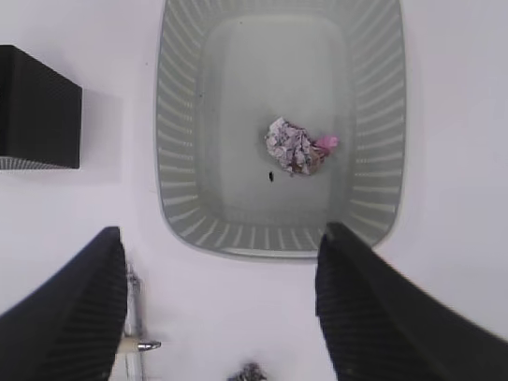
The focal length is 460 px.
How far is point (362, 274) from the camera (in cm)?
9.0
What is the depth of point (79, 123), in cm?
39.1
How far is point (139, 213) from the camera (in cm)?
37.9
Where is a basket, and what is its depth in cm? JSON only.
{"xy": [289, 33], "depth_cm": 38.6}
